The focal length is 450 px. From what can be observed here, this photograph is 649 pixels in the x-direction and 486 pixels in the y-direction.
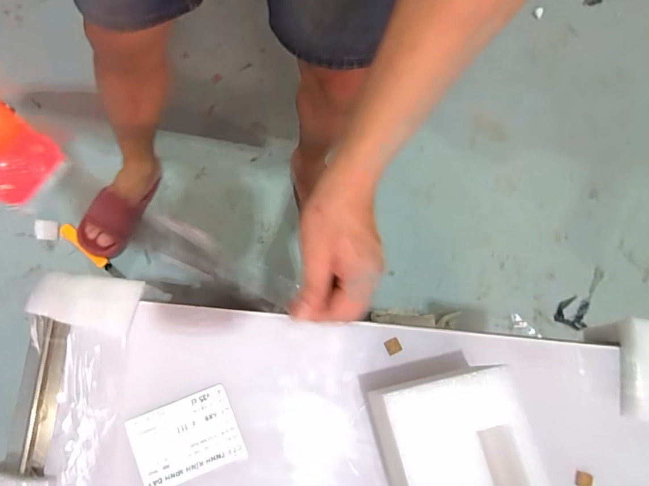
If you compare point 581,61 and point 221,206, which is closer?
point 221,206

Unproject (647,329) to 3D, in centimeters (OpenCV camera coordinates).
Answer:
(31.9, 9.0, 48.0)

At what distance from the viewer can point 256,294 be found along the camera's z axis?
1.025 metres

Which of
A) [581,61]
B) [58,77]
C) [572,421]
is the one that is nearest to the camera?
[572,421]

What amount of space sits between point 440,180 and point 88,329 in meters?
0.925

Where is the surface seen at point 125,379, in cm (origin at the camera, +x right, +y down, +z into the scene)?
(-20.4, 14.0, 42.9)

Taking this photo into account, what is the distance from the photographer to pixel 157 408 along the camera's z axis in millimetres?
429

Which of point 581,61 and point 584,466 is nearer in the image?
point 584,466

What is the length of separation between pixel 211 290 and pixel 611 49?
47.91 inches

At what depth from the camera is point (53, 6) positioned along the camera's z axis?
118.3 cm

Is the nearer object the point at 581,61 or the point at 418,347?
the point at 418,347

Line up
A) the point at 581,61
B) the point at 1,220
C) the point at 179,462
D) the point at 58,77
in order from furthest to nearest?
the point at 581,61, the point at 58,77, the point at 1,220, the point at 179,462

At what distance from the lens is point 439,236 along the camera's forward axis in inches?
43.94

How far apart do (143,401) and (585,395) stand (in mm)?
448

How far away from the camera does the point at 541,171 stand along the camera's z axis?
120.0 centimetres

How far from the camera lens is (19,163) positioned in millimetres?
331

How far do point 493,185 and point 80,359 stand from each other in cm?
101.8

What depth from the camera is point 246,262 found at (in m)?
1.037

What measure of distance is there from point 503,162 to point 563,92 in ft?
1.000

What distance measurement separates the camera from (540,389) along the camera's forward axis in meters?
0.475

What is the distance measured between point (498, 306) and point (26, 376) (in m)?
0.946

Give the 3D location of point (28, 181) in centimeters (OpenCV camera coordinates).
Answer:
(-23.5, -4.9, 33.6)

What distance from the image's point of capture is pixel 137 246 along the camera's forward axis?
3.307ft
